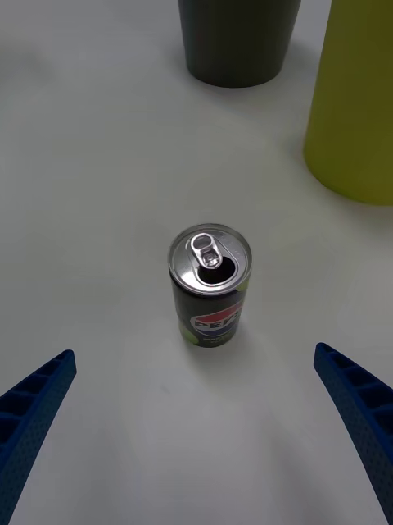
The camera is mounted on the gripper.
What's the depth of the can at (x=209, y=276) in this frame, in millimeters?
Looking through the camera, the can at (x=209, y=276) is about 188 mm away.
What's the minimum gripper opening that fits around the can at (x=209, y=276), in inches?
Side to side, the width of the can at (x=209, y=276) is about 1.8 in.
